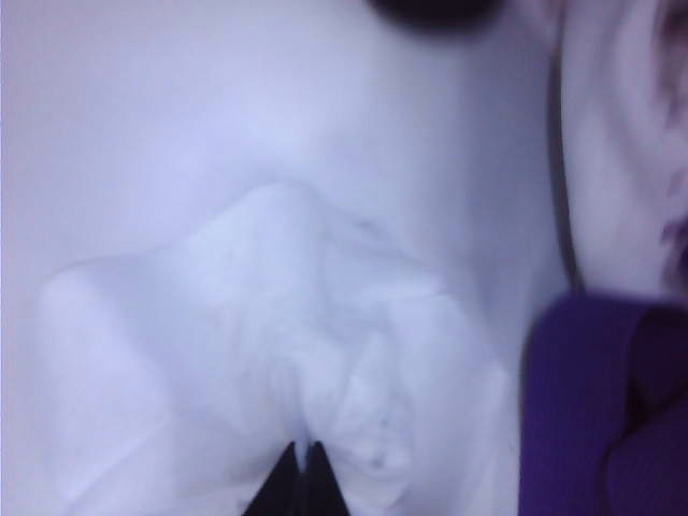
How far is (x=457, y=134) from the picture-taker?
186 millimetres

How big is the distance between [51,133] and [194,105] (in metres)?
0.06

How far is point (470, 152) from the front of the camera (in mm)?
185

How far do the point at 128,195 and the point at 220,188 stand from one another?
0.03 meters

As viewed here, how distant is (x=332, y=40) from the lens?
0.614ft

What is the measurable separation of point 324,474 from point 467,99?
0.15 metres

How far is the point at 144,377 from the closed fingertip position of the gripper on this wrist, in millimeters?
75

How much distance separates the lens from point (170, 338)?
0.15 meters

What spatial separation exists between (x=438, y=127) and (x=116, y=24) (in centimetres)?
12.9

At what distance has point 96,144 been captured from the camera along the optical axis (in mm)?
185

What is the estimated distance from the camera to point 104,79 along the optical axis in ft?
0.61

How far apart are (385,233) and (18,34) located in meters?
0.16

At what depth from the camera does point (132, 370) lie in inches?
5.87

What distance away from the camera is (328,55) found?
18.7 centimetres

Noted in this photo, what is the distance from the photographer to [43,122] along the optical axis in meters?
0.18

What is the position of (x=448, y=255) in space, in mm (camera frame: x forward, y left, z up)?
(182, -37, 0)

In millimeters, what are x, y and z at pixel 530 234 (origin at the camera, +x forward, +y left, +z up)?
(183, -67, 8)

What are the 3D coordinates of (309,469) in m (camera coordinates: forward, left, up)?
(0.084, 0.007, -0.037)

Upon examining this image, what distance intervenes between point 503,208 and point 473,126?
3.3cm

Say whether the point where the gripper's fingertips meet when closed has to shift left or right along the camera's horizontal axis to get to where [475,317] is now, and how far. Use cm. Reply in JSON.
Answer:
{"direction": "right", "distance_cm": 5.5}

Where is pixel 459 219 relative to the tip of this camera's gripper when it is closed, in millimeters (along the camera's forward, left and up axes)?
(88, -50, 51)
